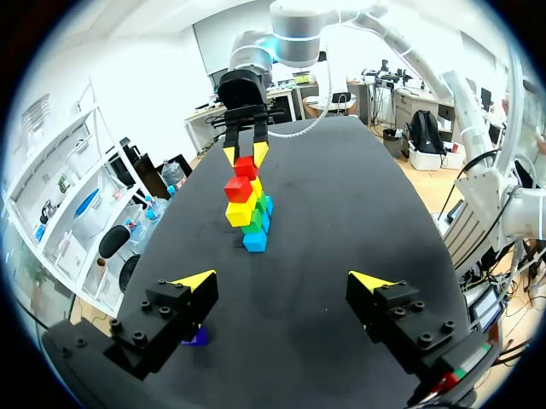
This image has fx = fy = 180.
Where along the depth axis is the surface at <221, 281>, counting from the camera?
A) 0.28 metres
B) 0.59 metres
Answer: A)
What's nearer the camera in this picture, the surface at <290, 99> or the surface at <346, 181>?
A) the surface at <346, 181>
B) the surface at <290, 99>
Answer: A)
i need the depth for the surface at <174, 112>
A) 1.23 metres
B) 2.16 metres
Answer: B)
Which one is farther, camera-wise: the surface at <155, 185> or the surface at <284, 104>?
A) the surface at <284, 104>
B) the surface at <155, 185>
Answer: A)
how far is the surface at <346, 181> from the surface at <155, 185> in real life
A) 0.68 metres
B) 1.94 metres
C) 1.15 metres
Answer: B)
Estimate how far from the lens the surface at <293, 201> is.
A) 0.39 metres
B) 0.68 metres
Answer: A)
